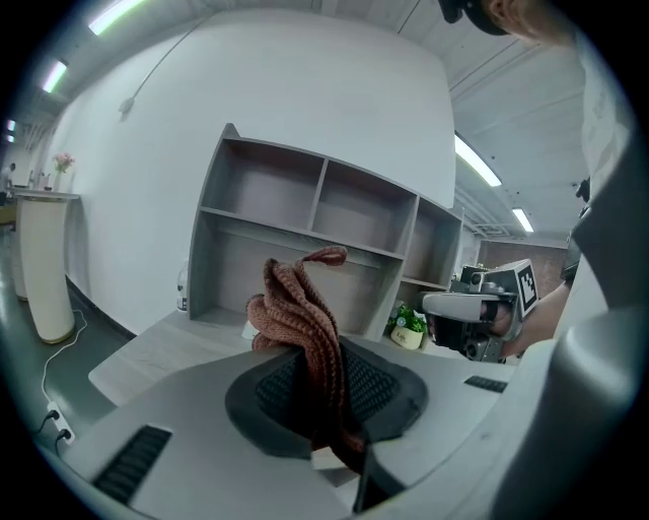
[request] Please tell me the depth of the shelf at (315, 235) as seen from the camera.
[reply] approx. 40.4 cm
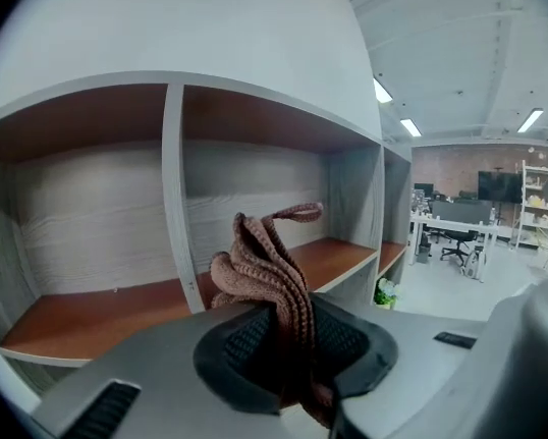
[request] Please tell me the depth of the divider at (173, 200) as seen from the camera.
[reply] approx. 9.9 cm
